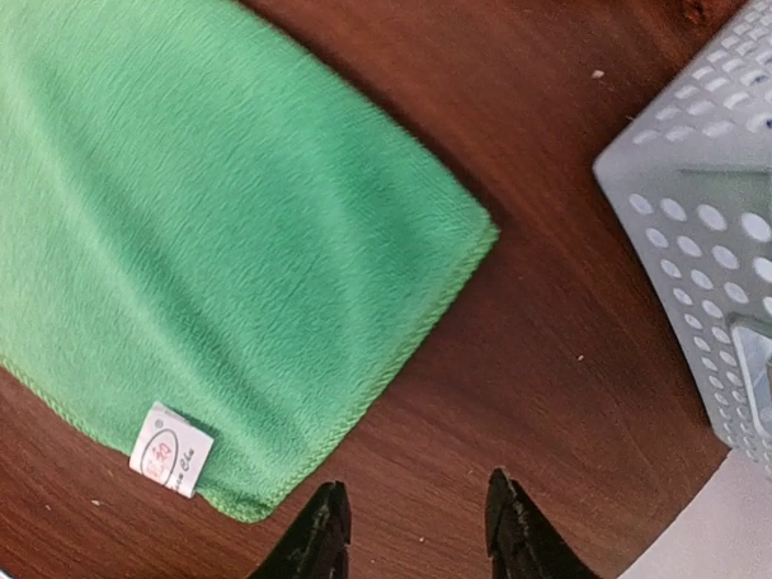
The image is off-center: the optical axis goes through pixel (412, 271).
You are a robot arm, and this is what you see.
Taking the point where the gripper's fingers meet when closed as the origin, give the x, y, z location of the white label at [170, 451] in centimetres along the camera axes, x right, y down, z forward.
[-8.4, 0.7, 3.0]
